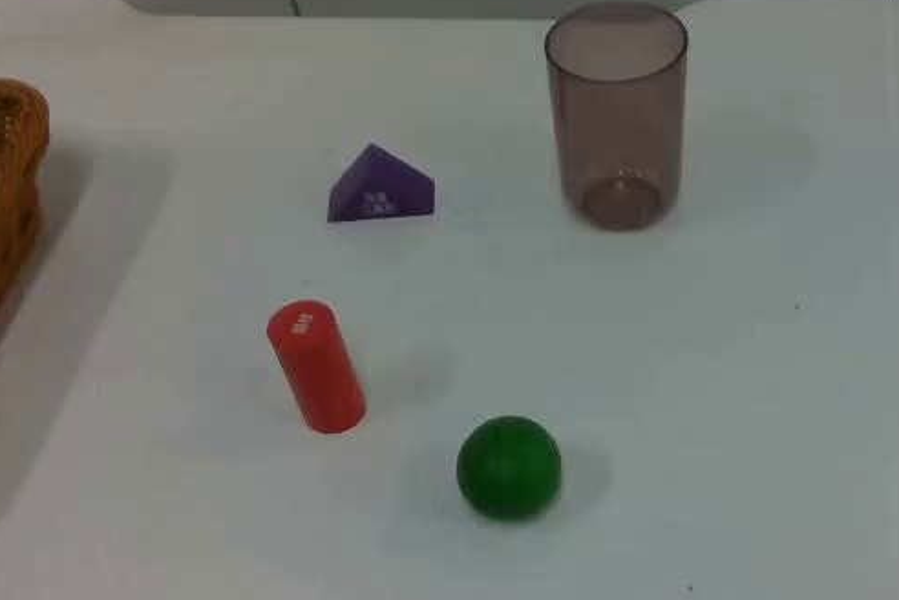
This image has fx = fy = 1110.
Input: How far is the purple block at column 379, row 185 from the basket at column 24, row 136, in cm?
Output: 17.8 cm
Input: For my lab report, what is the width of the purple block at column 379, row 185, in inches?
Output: 2.0 in
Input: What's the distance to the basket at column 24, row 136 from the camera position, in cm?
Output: 57.3 cm
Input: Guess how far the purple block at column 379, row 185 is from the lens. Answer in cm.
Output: 60.0 cm
